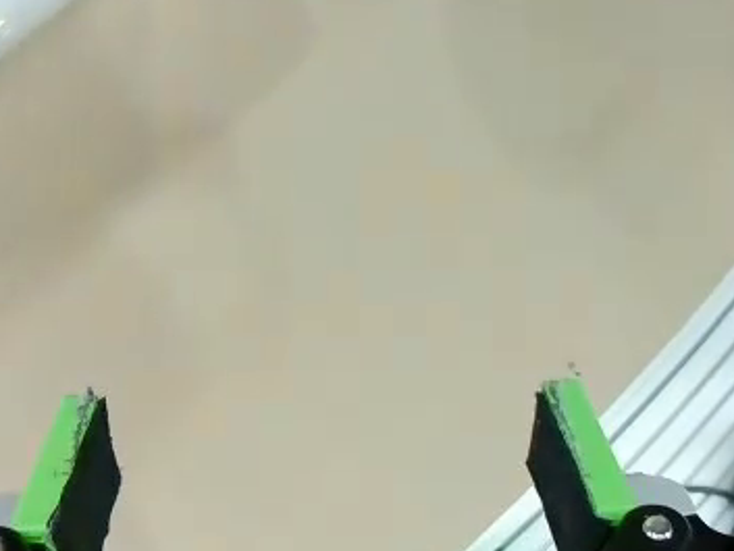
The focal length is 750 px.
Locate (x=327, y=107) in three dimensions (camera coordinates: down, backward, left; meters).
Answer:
(-0.088, -0.389, 0.020)

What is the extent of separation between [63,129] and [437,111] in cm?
20.0

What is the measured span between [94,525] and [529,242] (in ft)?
1.08

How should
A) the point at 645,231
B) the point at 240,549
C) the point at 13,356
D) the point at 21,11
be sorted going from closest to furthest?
the point at 21,11 < the point at 13,356 < the point at 240,549 < the point at 645,231

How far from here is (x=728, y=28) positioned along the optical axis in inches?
17.27

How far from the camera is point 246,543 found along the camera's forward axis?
1.277 ft

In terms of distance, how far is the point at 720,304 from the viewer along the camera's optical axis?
611 millimetres

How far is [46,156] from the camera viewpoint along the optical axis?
0.36 metres

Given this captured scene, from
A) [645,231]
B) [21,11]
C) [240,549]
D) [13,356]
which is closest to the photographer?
[21,11]

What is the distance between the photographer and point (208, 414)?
38.3 cm

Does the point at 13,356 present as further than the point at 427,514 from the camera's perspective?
No

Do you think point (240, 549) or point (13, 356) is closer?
point (13, 356)

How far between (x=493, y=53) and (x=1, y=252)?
0.947 feet

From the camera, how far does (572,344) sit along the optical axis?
0.42m

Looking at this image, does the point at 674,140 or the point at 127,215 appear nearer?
the point at 127,215

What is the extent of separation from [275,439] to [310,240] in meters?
0.11

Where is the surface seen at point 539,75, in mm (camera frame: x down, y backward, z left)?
(-112, -412, -99)

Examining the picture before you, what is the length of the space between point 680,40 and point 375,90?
203 millimetres

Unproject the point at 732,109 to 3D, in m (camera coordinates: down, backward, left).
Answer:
(-0.103, -0.440, -0.238)

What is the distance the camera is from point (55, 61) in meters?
0.36

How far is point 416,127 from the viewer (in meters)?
0.40

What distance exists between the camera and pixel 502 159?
0.41 metres

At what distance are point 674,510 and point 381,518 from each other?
1.050 ft
